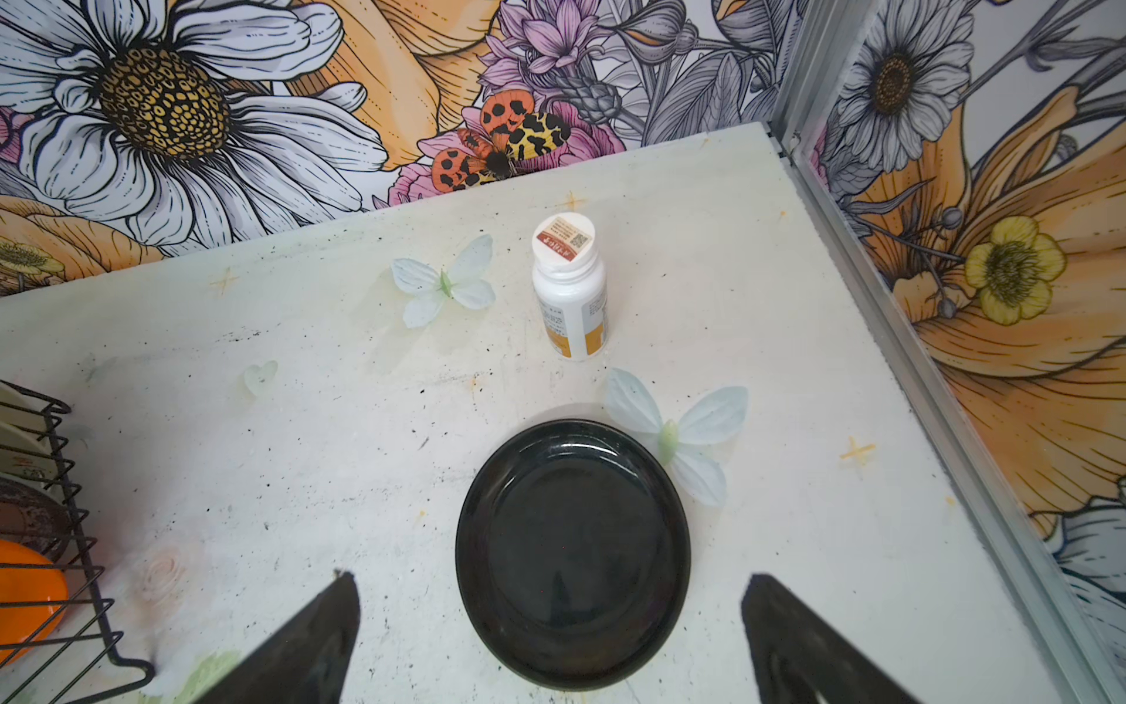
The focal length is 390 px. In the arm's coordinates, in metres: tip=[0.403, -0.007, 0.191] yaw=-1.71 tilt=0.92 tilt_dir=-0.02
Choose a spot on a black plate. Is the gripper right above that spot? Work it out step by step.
Black plate: pixel (572, 526)
Where the gripper would land: (591, 581)
Offset right in the image ~ -0.012 m
Offset up in the image ~ 0.032 m
Image right, in the arm's axes = (cos(yaw), sin(yaw)) = (cos(-1.71), sin(-1.71)) = (-0.139, -0.990)
Image up, in the arm's axes = (-sin(yaw), cos(yaw)) = (0.990, -0.139)
Move = offset right * image right + offset up * image up = -0.012 * (-0.139, -0.990) + 0.032 * (0.990, -0.139) = (0.033, 0.007) m
New position = tip + move = (0.403, -0.007) + (0.033, 0.007) = (0.436, 0.000) m
Distance to move = sqrt(0.033**2 + 0.007**2) = 0.034 m
Lined up (within 0.02 m)? 0.034 >= 0.02, so no
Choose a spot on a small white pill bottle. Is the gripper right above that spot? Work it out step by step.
Small white pill bottle: pixel (569, 274)
Where the gripper would land: (591, 581)
Offset right in the image ~ -0.001 m
Offset up in the image ~ 0.156 m
Image right, in the arm's axes = (cos(yaw), sin(yaw)) = (cos(-1.71), sin(-1.71)) = (-0.139, -0.990)
Image up, in the arm's axes = (-sin(yaw), cos(yaw)) = (0.990, -0.139)
Move = offset right * image right + offset up * image up = -0.001 * (-0.139, -0.990) + 0.156 * (0.990, -0.139) = (0.155, -0.021) m
New position = tip + move = (0.403, -0.007) + (0.155, -0.021) = (0.558, -0.028) m
Distance to move = sqrt(0.155**2 + (-0.021)**2) = 0.156 m
Lined up (within 0.02 m)? 0.156 >= 0.02, so no
